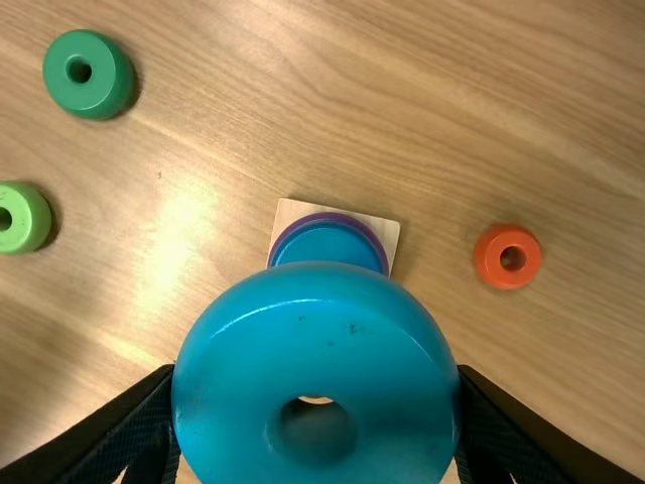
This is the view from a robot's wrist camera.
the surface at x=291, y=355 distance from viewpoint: 3.1 in
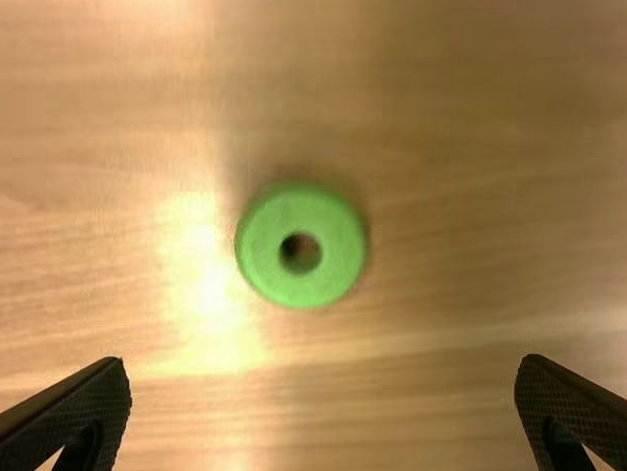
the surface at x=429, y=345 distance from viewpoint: 7.7 in
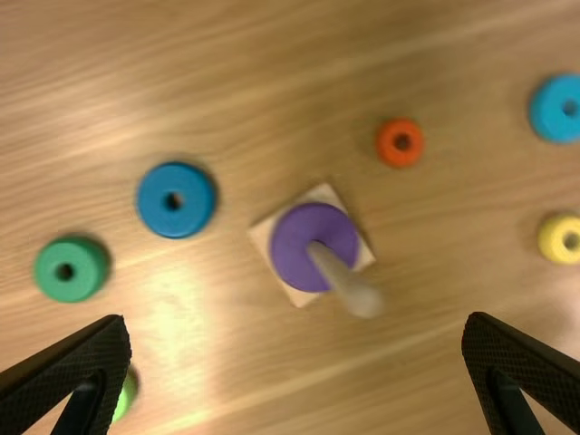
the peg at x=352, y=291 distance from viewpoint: 6.4 in
